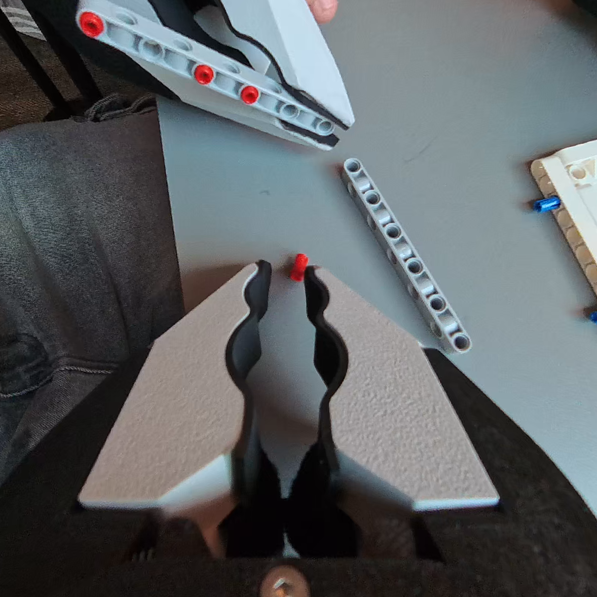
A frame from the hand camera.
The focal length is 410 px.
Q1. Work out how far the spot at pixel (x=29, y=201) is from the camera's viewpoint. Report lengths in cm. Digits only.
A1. 32.6

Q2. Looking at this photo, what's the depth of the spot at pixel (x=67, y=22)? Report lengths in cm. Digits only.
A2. 16.2

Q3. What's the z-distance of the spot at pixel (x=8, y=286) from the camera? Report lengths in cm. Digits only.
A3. 29.6

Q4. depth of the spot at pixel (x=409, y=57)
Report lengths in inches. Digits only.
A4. 7.6

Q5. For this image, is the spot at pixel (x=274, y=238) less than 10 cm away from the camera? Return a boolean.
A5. False

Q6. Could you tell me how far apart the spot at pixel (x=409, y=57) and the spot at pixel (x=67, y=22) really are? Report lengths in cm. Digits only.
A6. 14.5

